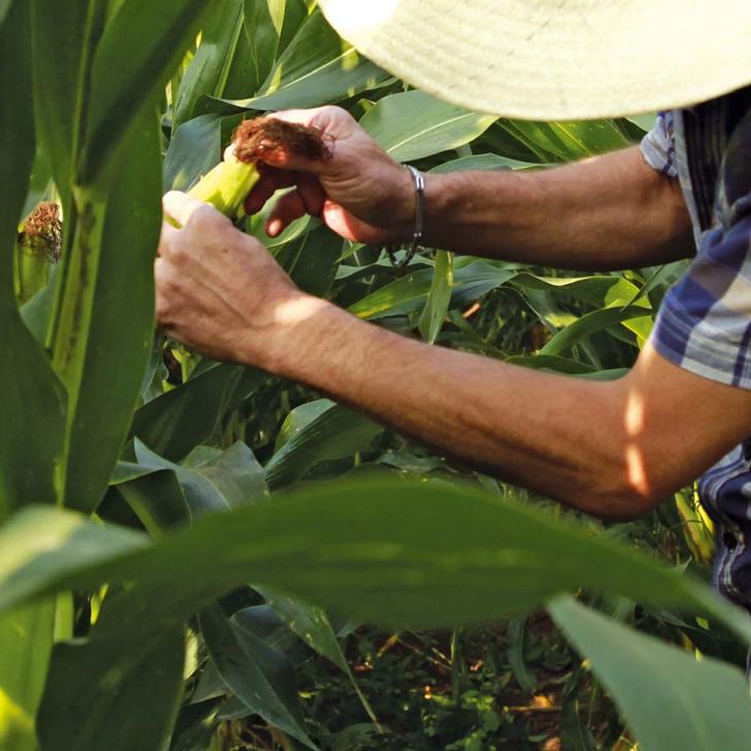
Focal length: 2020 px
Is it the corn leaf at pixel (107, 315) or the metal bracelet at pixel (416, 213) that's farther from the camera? the metal bracelet
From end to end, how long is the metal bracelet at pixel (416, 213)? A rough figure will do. 7cm
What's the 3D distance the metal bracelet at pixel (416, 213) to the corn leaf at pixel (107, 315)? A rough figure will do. 59cm
